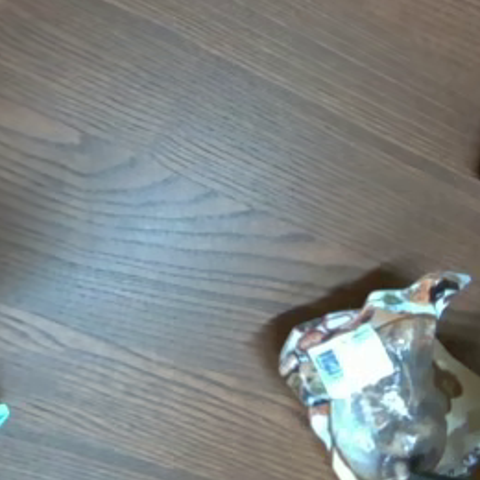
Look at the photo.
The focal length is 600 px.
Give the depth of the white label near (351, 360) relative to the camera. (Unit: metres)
0.424 m.
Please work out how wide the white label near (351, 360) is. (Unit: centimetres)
5.2 cm.
